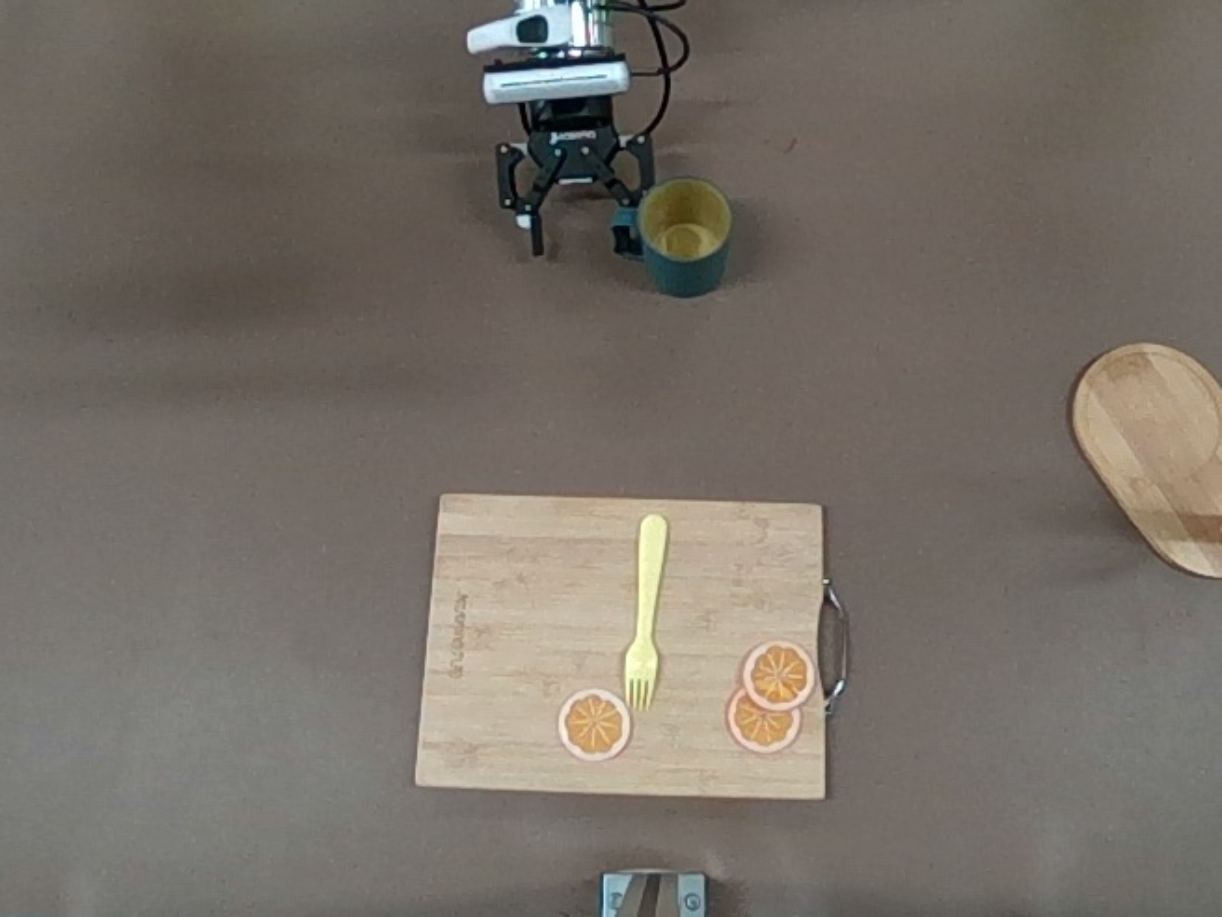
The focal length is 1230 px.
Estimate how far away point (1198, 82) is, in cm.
121.1
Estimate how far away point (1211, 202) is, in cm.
116.4
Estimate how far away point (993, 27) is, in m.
1.240
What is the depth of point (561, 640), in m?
1.016
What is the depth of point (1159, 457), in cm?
107.0
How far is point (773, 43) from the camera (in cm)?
123.8
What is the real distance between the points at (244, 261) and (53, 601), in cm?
34.0
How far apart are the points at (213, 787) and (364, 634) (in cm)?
16.5
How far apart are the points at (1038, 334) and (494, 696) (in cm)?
57.7
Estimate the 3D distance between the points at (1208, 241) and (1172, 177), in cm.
7.0
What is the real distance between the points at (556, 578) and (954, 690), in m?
0.343
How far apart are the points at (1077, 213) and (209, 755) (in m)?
0.906
